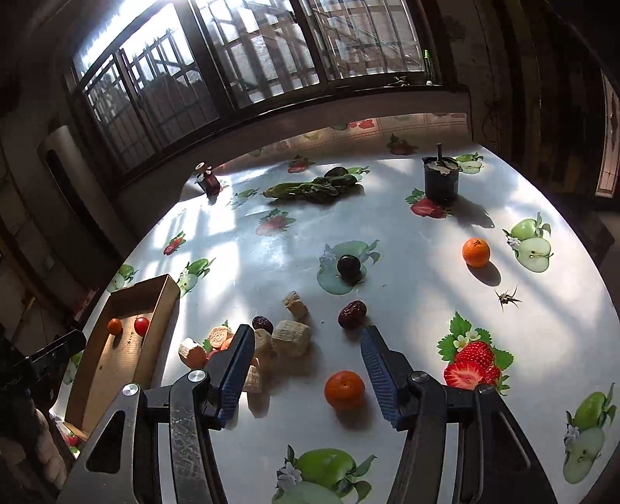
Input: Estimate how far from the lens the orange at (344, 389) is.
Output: Roughly 16.5 centimetres
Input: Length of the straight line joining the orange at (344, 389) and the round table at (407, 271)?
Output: Roughly 15.1 centimetres
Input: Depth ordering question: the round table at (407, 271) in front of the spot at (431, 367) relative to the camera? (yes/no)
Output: No
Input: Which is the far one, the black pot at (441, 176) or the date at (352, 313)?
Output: The black pot
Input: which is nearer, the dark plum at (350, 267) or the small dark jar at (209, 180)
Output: The dark plum
